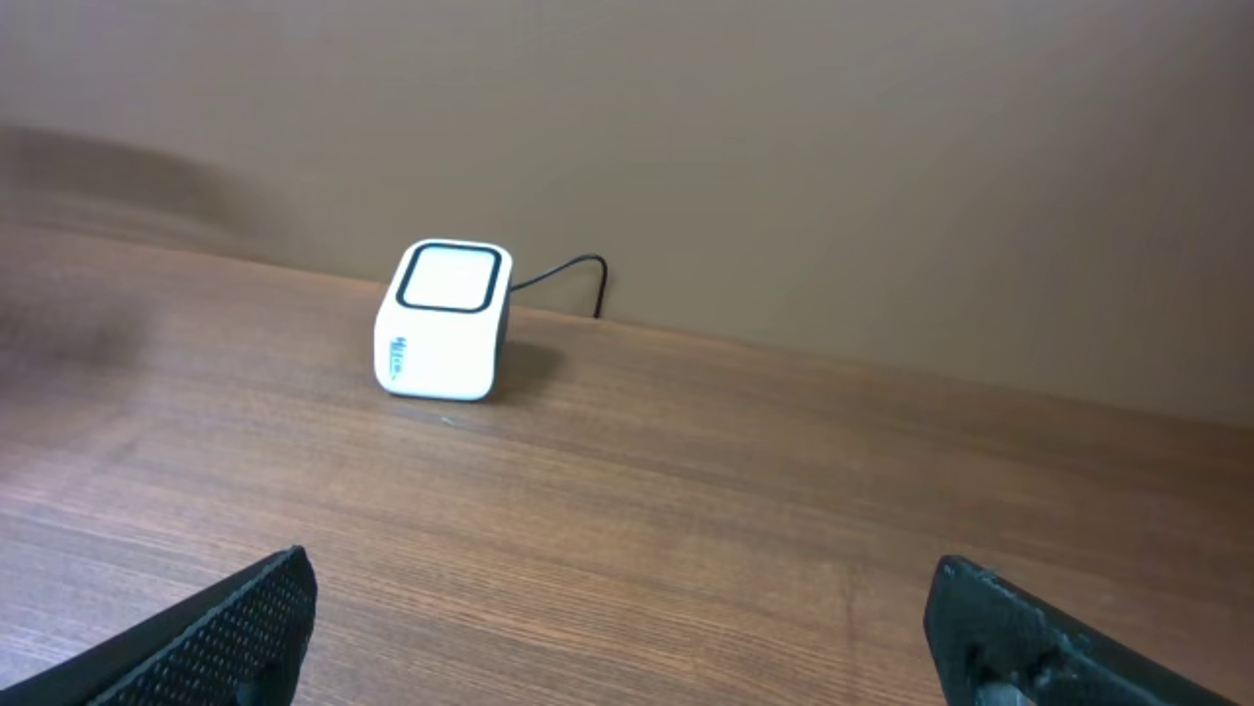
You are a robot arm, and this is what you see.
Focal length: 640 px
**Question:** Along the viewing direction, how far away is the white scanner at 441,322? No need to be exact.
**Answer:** 46 centimeters.

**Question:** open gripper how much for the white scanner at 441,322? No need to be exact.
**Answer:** 9 centimeters.

